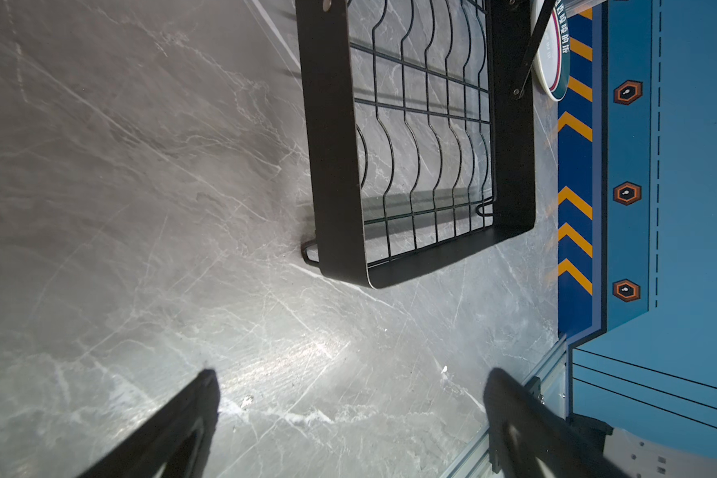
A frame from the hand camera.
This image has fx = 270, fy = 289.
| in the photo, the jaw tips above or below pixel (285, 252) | below |
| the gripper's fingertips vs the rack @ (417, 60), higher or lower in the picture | lower |
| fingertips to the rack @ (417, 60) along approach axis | 0.273 m |
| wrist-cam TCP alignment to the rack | right 0.066 m, up 0.106 m |
